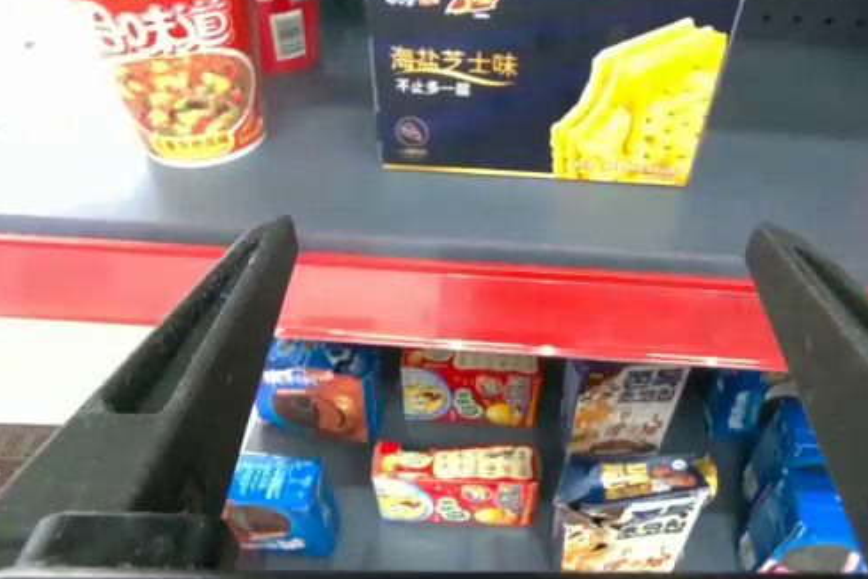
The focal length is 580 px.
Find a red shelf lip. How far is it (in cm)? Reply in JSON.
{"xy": [631, 317], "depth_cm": 23.9}
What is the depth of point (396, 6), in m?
0.24
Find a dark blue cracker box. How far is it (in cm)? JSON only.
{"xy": [281, 510], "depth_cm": 47.9}
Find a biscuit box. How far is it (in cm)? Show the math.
Location: (549, 48)
Endpoints: (372, 53), (720, 69)
Apparent span = √((720 - 372)² + (69 - 53)²) = 348 px
Real span ≈ 14.9 cm
Depth = focal length × real span / apparent span = 580 × 14.9 / 348 = 24.8 cm
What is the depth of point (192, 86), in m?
0.27
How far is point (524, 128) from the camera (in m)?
0.27
